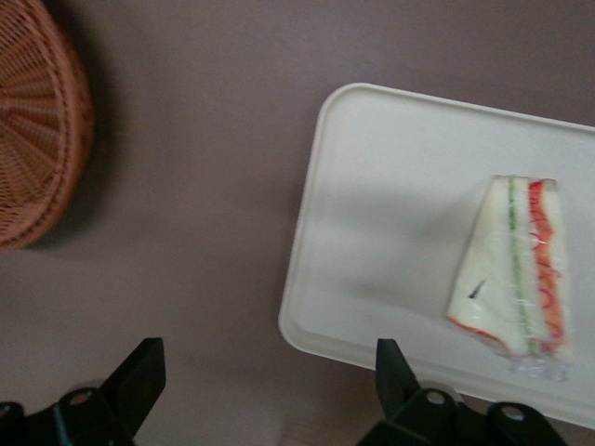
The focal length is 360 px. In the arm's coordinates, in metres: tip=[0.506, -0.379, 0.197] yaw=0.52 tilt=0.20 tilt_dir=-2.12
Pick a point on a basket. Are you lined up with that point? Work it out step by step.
Basket: pixel (46, 111)
Spot straight below the gripper: (321, 231)
Error right in the picture ~ -0.264 m
Error up in the picture ~ 0.115 m
Picture right, in the arm's axes = (cos(yaw), sin(yaw)) = (cos(0.52), sin(0.52)) = (0.868, 0.497)
Picture up, in the arm's axes = (-sin(yaw), cos(yaw)) = (-0.497, 0.868)
Move = error right * picture right + error up * picture up = -0.264 * (0.868, 0.497) + 0.115 * (-0.497, 0.868) = (-0.286, -0.031) m
Target = tip + move = (0.506, -0.379) + (-0.286, -0.031) = (0.220, -0.410) m
Length of the move = sqrt((-0.286)**2 + (-0.031)**2) = 0.288 m
Lined up (within 0.02 m)? 0.288 >= 0.02, so no
